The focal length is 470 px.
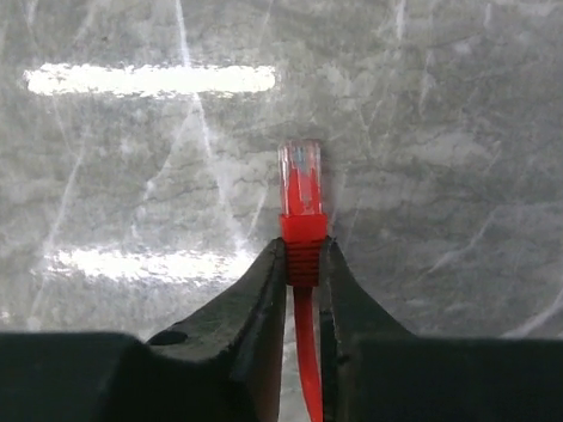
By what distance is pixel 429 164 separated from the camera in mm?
140

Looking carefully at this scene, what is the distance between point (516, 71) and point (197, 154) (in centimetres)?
9.9

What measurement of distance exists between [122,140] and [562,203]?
13.8 centimetres

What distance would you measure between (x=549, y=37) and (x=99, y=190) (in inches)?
5.69

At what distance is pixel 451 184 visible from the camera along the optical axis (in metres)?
0.140

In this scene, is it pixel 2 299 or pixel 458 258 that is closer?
pixel 458 258

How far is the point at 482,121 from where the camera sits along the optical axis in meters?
0.134

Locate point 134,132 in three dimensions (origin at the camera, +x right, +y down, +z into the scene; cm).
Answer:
(-4.6, -2.5, 15.0)

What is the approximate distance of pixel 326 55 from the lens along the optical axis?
0.446ft

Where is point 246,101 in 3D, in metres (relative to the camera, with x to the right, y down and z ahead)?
(-0.010, -0.033, 0.143)

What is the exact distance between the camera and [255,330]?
8.2 centimetres

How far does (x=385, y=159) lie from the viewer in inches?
5.56

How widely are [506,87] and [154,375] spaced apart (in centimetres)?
13.0

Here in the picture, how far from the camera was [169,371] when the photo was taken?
40 mm

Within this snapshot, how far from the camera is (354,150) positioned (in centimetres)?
14.2

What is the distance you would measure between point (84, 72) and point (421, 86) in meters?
0.103

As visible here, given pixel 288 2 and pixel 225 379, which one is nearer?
pixel 225 379

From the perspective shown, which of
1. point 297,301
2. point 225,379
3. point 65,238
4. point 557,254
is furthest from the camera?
point 65,238

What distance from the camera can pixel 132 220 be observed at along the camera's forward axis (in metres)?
0.158

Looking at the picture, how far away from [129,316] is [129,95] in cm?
7.4

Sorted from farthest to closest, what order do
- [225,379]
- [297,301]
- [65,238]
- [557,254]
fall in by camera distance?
1. [65,238]
2. [557,254]
3. [297,301]
4. [225,379]

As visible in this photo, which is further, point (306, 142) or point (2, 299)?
point (2, 299)

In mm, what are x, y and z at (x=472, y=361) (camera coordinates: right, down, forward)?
(13, 10, 32)
